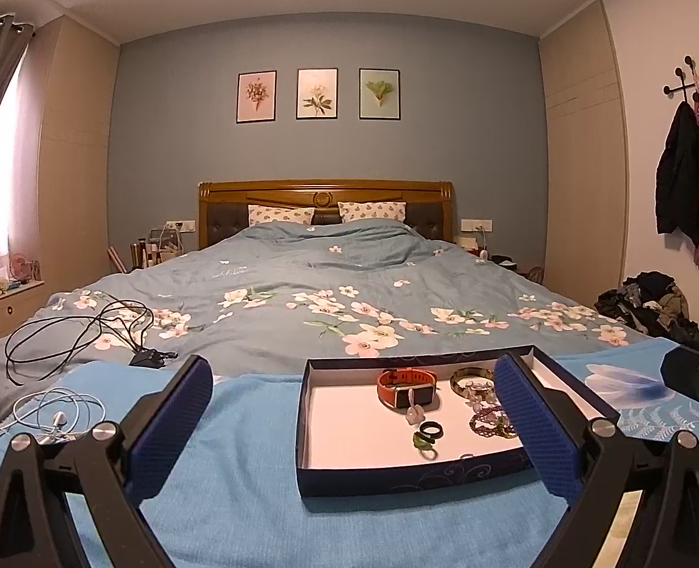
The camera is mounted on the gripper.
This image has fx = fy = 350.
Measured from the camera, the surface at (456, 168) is 2354mm away.
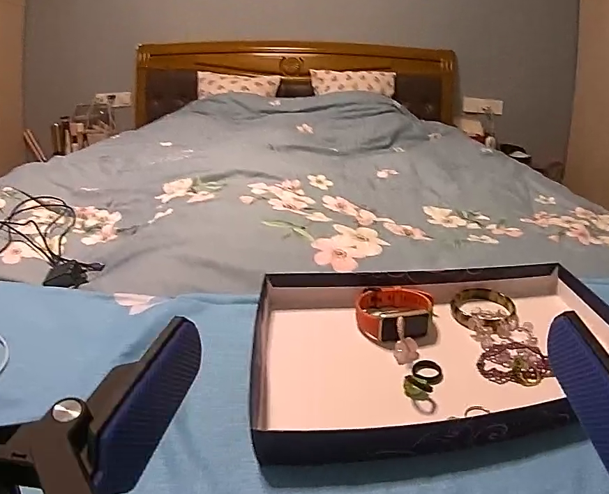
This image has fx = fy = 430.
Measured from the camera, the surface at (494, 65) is 2174mm away.
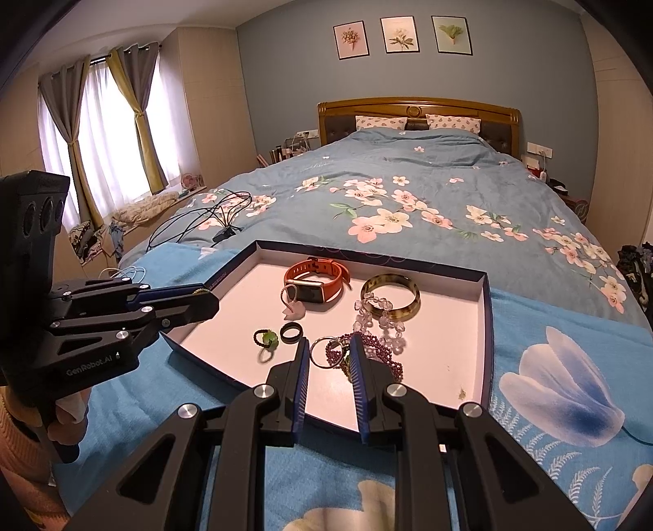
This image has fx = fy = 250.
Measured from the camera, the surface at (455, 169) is 1032mm away.
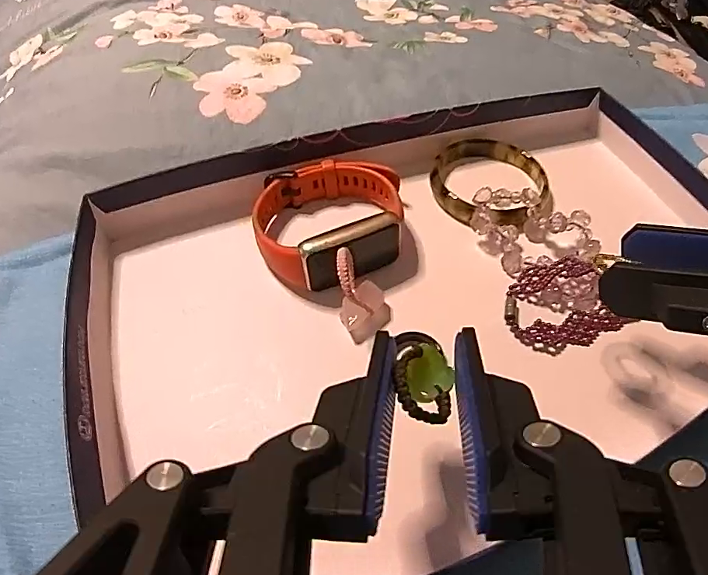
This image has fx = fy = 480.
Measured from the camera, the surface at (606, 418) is 157mm away.
